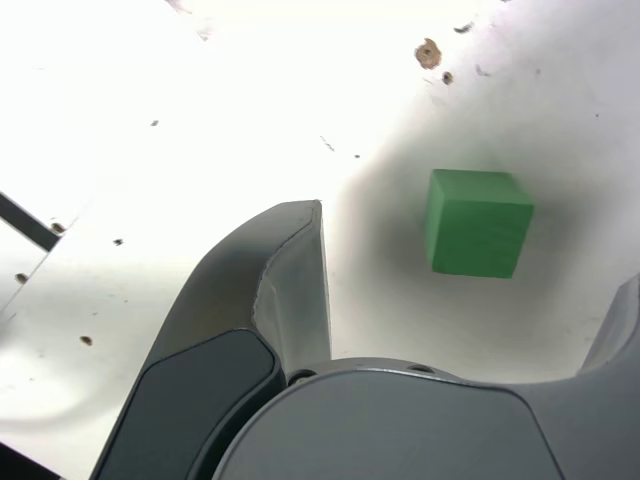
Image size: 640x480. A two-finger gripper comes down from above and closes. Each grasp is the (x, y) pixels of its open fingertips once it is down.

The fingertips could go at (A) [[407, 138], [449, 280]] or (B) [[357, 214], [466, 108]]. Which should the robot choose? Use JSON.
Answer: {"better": "A", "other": "slips"}

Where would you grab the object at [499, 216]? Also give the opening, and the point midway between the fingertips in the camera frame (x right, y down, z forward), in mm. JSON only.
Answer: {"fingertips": [[383, 194], [554, 216]], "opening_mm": 88, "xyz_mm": [78, -18, 202]}

